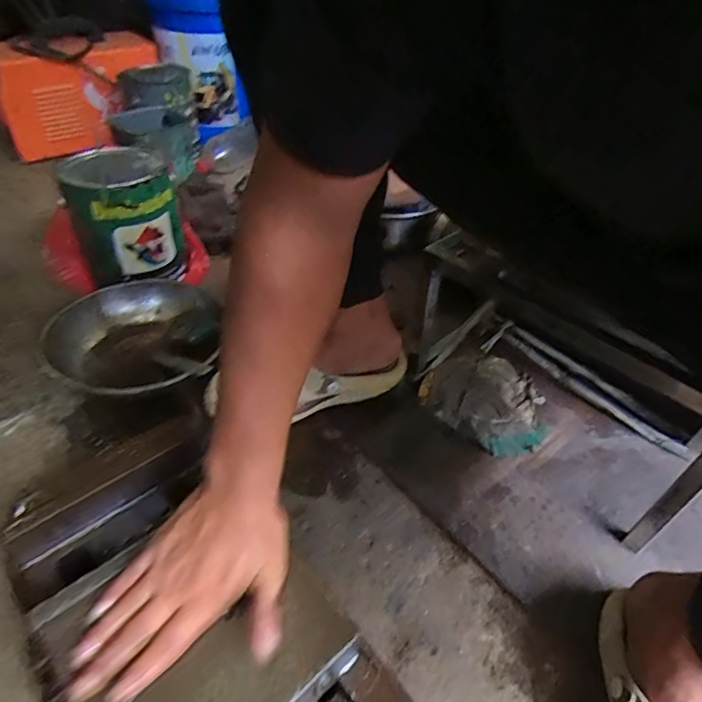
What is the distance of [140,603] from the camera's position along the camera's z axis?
1.176 ft

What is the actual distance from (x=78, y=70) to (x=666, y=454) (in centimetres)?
156.1

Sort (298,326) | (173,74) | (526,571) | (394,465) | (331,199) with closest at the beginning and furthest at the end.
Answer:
(331,199)
(298,326)
(526,571)
(394,465)
(173,74)

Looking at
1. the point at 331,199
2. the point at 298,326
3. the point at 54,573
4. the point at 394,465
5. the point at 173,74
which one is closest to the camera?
the point at 331,199

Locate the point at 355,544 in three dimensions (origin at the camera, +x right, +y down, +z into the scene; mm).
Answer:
(5, 214, 543)

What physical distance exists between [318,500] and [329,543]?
0.055m

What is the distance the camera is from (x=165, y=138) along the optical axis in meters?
1.130

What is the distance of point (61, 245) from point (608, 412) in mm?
927

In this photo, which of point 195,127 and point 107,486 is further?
point 195,127

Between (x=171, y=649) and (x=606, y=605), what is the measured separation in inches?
15.60

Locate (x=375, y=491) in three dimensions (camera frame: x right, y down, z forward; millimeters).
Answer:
(29, 169, 593)

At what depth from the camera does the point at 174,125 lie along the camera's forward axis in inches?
45.87

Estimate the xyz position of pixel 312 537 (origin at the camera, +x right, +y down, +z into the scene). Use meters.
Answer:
(-0.043, 0.208, 0.548)

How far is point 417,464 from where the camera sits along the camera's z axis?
0.618 meters

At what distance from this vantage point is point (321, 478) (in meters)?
0.600

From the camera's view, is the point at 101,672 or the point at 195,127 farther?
the point at 195,127

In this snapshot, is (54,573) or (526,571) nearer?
(54,573)

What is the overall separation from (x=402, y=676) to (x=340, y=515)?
0.559 feet

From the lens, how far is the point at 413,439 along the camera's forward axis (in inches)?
25.31

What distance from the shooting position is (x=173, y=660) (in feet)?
1.118

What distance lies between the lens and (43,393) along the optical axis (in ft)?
2.298

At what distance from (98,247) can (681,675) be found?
2.863ft

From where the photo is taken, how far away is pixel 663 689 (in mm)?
370
